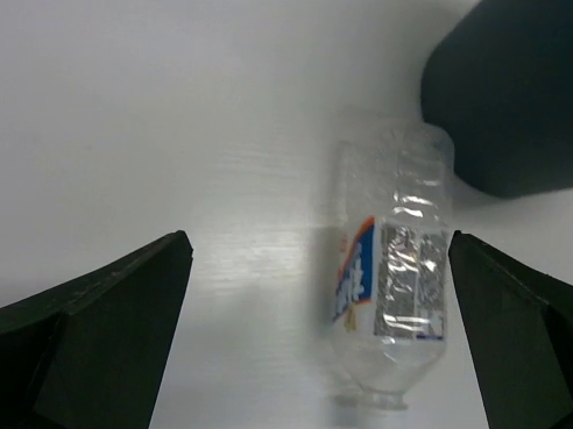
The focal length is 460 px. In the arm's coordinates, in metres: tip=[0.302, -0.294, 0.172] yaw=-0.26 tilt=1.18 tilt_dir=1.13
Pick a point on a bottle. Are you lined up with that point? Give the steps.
Bottle: at (395, 172)
Spot straight below the gripper: (229, 279)
Gap right in the picture ≈ 0.090 m
Gap up in the picture ≈ 0.064 m
Picture right, in the arm's axes = (cos(yaw), sin(yaw)) = (cos(-0.26), sin(-0.26)) = (0.966, -0.257)
Picture up, in the arm's axes = (-sin(yaw), cos(yaw)) = (0.257, 0.966)
Move = gap right * picture right + gap up * picture up = 0.090 * (0.966, -0.257) + 0.064 * (0.257, 0.966) = (0.103, 0.039) m
Goal = tip + move = (0.302, -0.294) + (0.103, 0.039) = (0.405, -0.255) m
Distance to move = sqrt(0.103^2 + 0.039^2) = 0.110 m
Lined up (within 0.02 m)? 0.110 >= 0.02, so no
